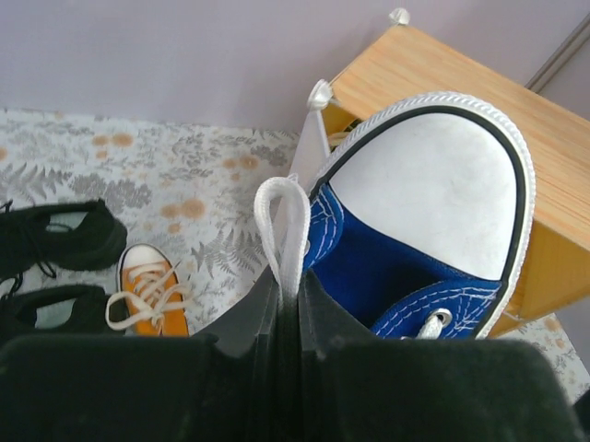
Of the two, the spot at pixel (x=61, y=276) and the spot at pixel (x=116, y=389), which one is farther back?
That's the spot at pixel (x=61, y=276).
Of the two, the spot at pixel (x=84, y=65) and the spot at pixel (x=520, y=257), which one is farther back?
That's the spot at pixel (x=84, y=65).
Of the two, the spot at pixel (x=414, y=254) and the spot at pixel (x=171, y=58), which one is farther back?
That's the spot at pixel (x=171, y=58).
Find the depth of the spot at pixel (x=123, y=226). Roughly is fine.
I'd estimate 23 inches.
